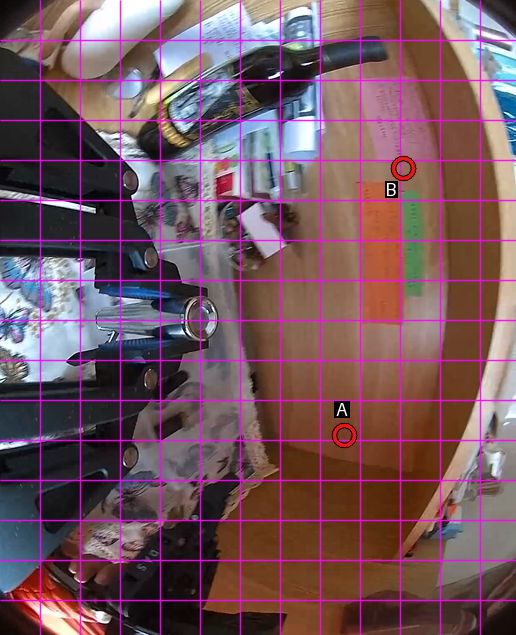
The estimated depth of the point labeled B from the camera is 257 mm.
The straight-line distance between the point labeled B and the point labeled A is 476 mm.
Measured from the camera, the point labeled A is 448 mm away.
